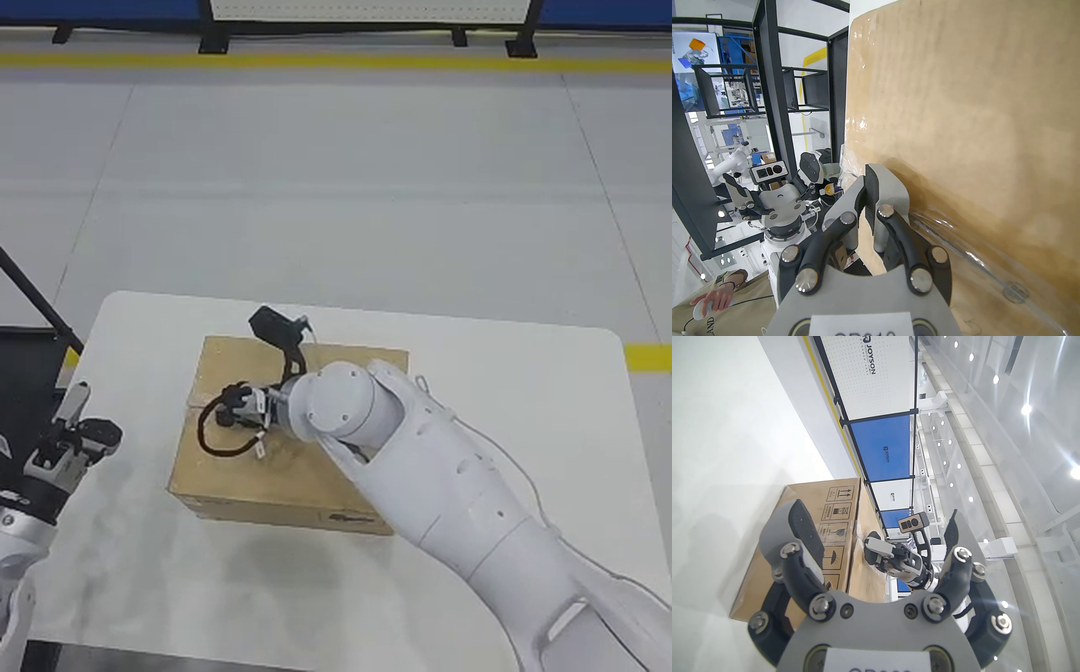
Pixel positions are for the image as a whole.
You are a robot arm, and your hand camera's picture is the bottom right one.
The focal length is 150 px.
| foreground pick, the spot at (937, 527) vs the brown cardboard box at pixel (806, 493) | the brown cardboard box at pixel (806, 493) |
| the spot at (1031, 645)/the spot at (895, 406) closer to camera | the spot at (895, 406) |
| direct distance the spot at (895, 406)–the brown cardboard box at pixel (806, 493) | 90.2 in |
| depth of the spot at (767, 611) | 2.6 in |
